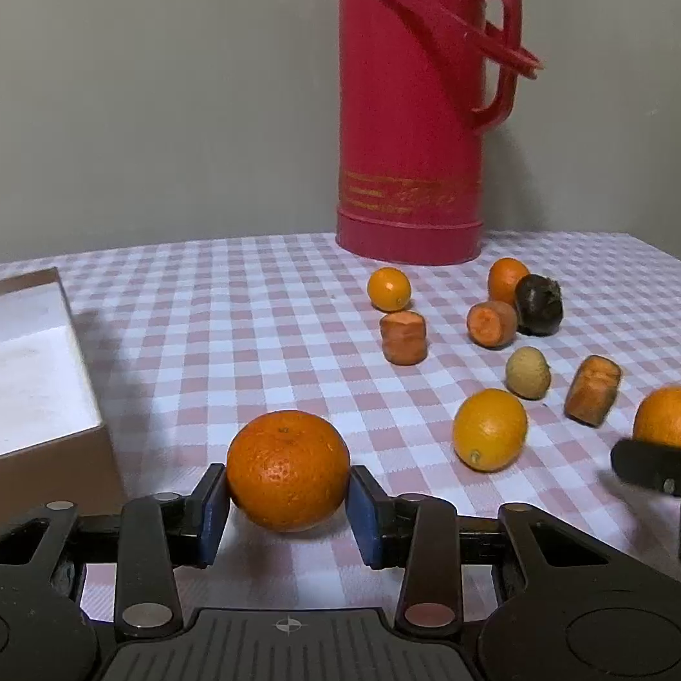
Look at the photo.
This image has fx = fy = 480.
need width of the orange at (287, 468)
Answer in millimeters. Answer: around 37 mm
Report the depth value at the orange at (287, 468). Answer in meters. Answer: around 0.136 m
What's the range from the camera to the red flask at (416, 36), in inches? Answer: around 13.0 in
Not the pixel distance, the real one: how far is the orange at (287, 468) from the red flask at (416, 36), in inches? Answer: around 14.8 in
